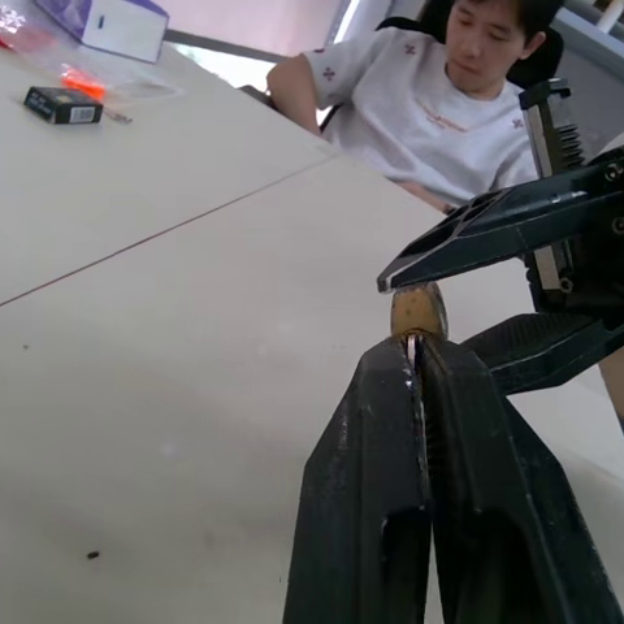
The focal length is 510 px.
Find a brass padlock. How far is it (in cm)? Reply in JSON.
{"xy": [419, 312], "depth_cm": 10.0}
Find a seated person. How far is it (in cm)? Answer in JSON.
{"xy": [429, 92], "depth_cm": 94.4}
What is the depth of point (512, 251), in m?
0.12
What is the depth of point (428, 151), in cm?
95.1
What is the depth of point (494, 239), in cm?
11.2
